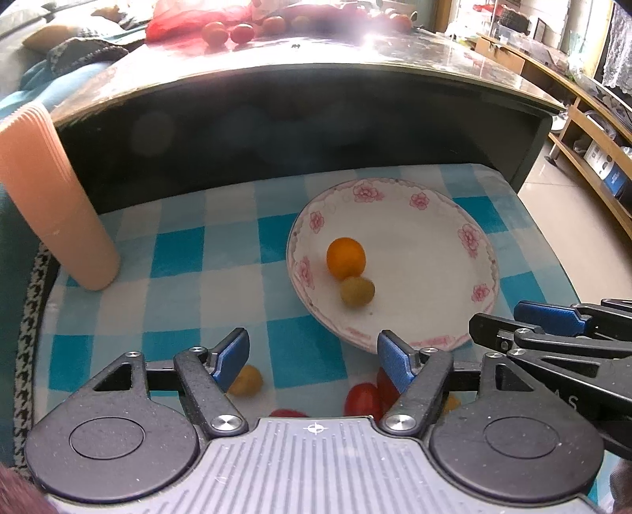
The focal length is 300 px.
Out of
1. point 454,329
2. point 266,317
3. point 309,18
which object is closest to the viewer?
point 454,329

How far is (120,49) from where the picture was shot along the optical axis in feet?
1.256

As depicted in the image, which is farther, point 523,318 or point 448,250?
point 448,250

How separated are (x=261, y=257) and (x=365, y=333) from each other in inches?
4.70

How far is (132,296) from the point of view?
0.791 ft

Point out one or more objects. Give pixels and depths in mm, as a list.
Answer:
- orange (345, 257): 232 mm
- yellow fruit (247, 380): 189 mm
- smaller greenish-yellow fruit (357, 291): 224 mm
- blue-and-white checked cloth (173, 253): 271 mm
- dark table (300, 131): 272 mm
- white plate (434, 253): 265 mm

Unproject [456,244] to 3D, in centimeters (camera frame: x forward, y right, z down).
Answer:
(26.3, 13.7, -2.3)

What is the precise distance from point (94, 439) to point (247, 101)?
0.873ft

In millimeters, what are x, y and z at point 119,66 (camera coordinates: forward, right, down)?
(282, -287, -294)

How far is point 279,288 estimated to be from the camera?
0.832ft

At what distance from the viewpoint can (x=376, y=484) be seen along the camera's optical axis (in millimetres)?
42

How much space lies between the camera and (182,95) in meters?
0.208

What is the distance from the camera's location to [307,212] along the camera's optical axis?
261mm

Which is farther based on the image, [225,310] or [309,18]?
[309,18]

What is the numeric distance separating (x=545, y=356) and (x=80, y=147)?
397 millimetres

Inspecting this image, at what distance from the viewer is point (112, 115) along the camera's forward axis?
199mm

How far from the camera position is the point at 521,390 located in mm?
69

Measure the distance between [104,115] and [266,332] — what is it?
0.252 m
